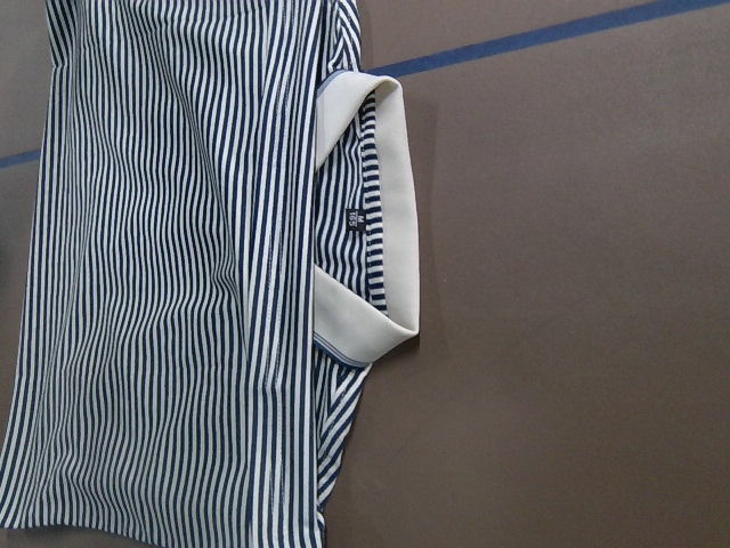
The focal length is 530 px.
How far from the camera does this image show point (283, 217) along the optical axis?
1.077ft

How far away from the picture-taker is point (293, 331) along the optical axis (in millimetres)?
318

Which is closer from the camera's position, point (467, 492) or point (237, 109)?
point (467, 492)

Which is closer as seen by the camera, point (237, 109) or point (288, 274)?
point (288, 274)

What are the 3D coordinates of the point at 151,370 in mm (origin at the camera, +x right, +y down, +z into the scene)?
(-149, 68, 366)

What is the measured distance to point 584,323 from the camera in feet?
0.892

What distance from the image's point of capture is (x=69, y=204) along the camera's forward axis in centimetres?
42.7

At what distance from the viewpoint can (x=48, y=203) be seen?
43.6 centimetres

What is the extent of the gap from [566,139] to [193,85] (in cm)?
26.2

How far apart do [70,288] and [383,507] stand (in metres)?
0.294

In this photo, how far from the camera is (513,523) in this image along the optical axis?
27.1 cm

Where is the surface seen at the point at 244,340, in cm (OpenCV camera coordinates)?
(-7.7, 4.3, 33.2)

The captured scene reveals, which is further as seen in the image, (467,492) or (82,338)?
(82,338)

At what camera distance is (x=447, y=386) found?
0.294m

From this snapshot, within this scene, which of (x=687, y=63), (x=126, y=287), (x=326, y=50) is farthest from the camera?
(x=126, y=287)

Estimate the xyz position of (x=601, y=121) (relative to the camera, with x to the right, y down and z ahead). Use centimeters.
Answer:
(12.6, -8.1, 28.3)

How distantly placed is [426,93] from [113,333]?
27.6 centimetres

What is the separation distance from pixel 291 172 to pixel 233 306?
9.6 cm

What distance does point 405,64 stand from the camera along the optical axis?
33.2 cm

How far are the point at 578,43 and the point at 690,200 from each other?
0.347 ft

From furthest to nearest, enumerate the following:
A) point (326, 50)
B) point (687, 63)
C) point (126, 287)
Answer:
point (126, 287)
point (326, 50)
point (687, 63)

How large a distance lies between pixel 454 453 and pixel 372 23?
0.894 ft

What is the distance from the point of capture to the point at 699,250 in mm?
257
